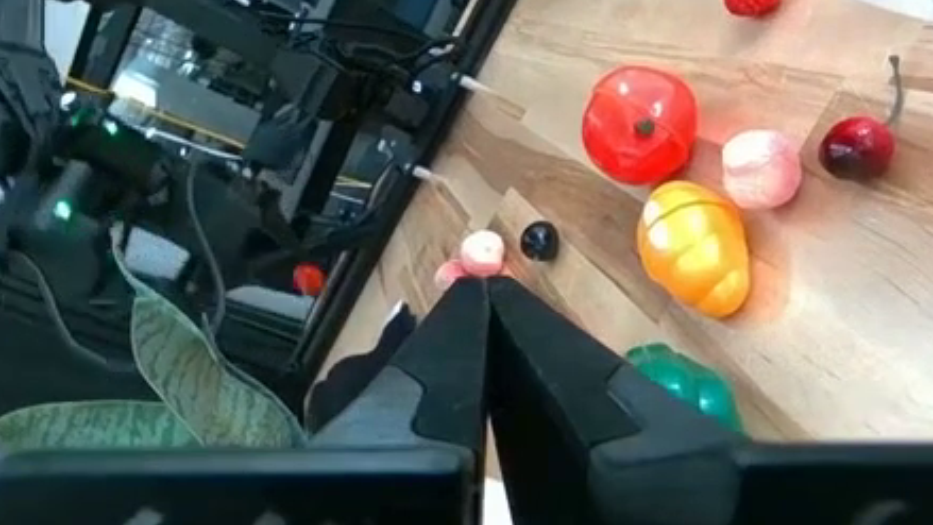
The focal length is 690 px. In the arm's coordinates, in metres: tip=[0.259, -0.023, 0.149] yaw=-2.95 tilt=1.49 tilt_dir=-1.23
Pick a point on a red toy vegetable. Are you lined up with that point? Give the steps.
Red toy vegetable: at (640, 109)
Spot straight below the gripper: below the image
Offset right in the image ~ -0.012 m
Offset up in the image ~ 0.229 m
Image right, in the arm's axes = (cos(yaw), sin(yaw)) = (cos(-2.95), sin(-2.95)) = (-0.982, -0.190)
Image up, in the arm's axes = (-sin(yaw), cos(yaw)) = (0.190, -0.982)
Move = offset right * image right + offset up * image up = -0.012 * (-0.982, -0.190) + 0.229 * (0.190, -0.982) = (0.055, -0.223) m
New position = tip + move = (0.259, -0.023) + (0.055, -0.223) = (0.314, -0.246) m
Distance to move = sqrt(0.055**2 + (-0.223)**2) = 0.230 m
Lined up (within 0.02 m)? 0.230 >= 0.02, so no
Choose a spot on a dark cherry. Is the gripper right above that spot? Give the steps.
Dark cherry: at (543, 234)
Spot straight below the gripper: below the image
Offset right in the image ~ -0.118 m
Offset up in the image ~ 0.272 m
Image right, in the arm's axes = (cos(yaw), sin(yaw)) = (cos(-2.95), sin(-2.95)) = (-0.982, -0.190)
Image up, in the arm's axes = (-sin(yaw), cos(yaw)) = (0.190, -0.982)
Move = offset right * image right + offset up * image up = -0.118 * (-0.982, -0.190) + 0.272 * (0.190, -0.982) = (0.168, -0.245) m
New position = tip + move = (0.259, -0.023) + (0.168, -0.245) = (0.427, -0.268) m
Distance to move = sqrt(0.168**2 + (-0.245)**2) = 0.297 m
Lined up (within 0.02 m)? 0.297 >= 0.02, so no
